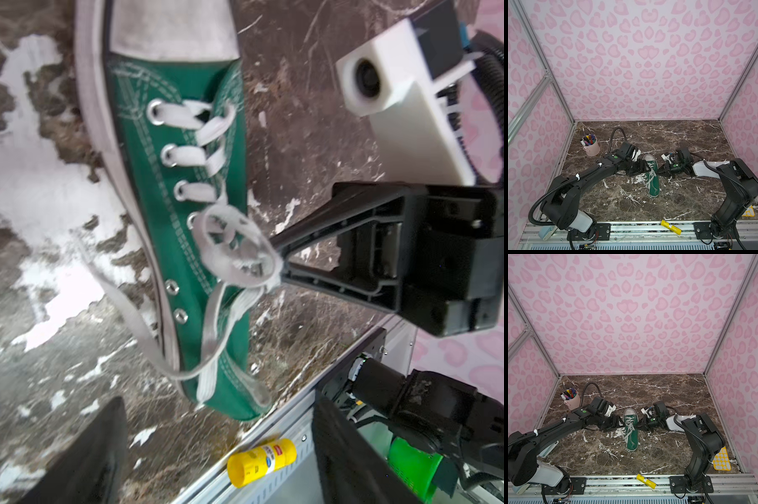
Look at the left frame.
Question: Say whether I should move up or down, in my camera's view, to point at the yellow tube at x=260, y=463.
Answer: Down.

Question: is the yellow tube at x=260, y=463 on the gripper's right side
Answer: Yep.

Question: Is the yellow tube at x=260, y=463 still farther away than 20 centimetres along the line the tool tip is pointing?
Answer: Nope.

